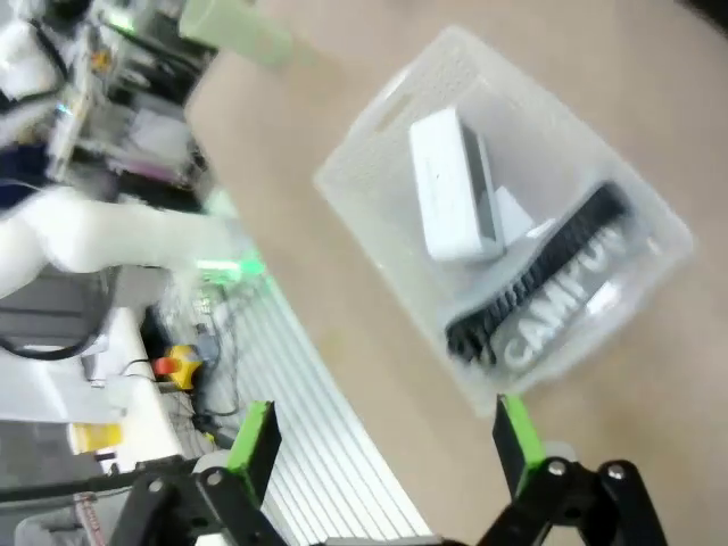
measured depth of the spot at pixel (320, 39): 53.0 centimetres
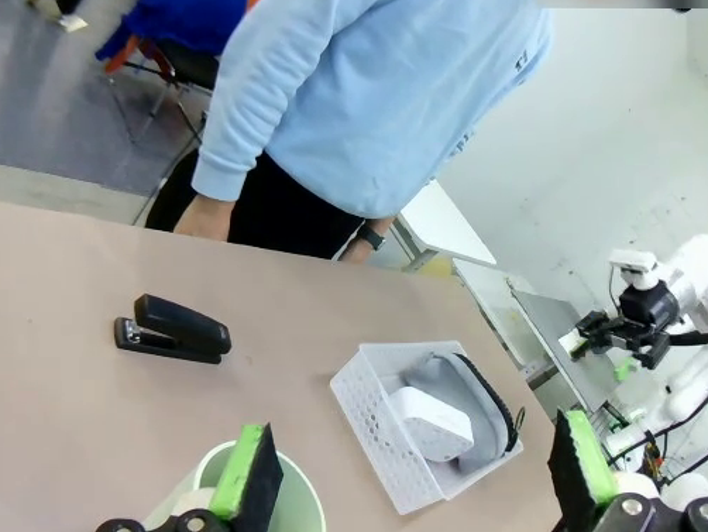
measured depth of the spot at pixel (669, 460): 206.9 centimetres
